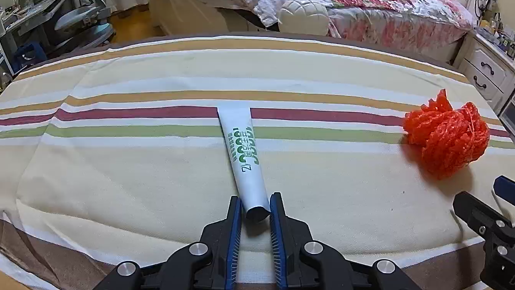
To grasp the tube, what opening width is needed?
1.6cm
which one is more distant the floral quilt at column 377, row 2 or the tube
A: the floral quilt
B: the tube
A
